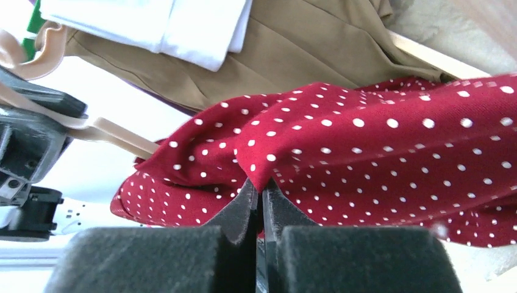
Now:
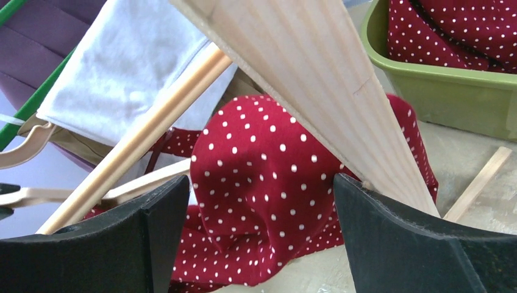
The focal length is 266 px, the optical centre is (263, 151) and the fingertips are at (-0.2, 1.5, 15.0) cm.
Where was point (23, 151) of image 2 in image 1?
[46, 60]
